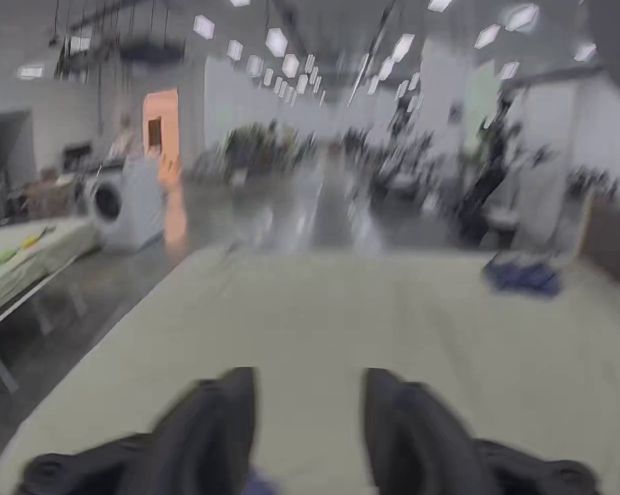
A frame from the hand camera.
### Depth to pixel (395, 238), please.
(A) 0.66 m
(B) 1.06 m
(C) 2.79 m
(D) 1.72 m
C

### How far apart are pixel (395, 238) and pixel (339, 451) in real space, point to point?
(A) 2.58 m
(B) 4.64 m
A

### Where along the depth axis is pixel (212, 36), counting from the camera?
(A) 13.45 m
(B) 6.23 m
(C) 29.04 m
B

### Hey, which is nearer the camera, pixel (185, 348) or pixel (143, 59)?
(A) pixel (143, 59)
(B) pixel (185, 348)
B

### Of pixel (339, 451) and pixel (349, 19), which sits deeper in the scene?
(A) pixel (349, 19)
(B) pixel (339, 451)
A

